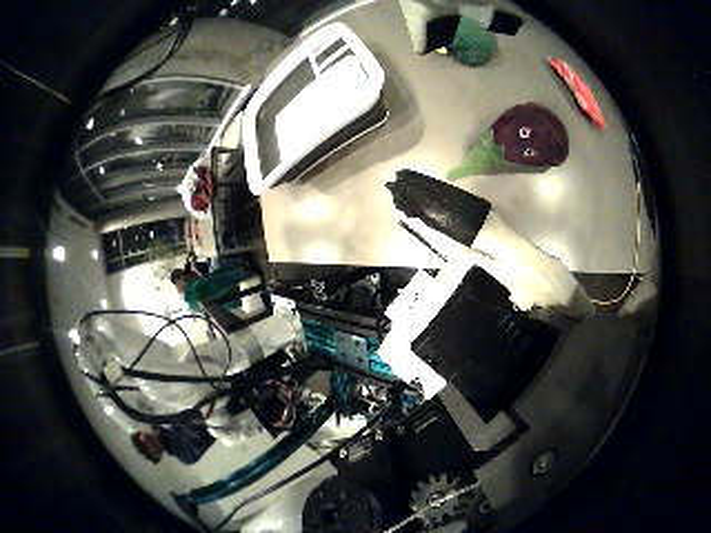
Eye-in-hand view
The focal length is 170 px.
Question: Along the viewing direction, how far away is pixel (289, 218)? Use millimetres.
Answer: Roughly 478 mm from the viewpoint.

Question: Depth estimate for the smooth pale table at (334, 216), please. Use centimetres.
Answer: Roughly 38.3 cm from the viewpoint.

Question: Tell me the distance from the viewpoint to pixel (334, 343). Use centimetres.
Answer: Roughly 38.5 cm.

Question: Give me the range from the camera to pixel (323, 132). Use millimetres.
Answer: Approximately 206 mm.

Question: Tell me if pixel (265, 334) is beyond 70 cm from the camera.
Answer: No

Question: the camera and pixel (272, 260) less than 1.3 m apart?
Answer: Yes

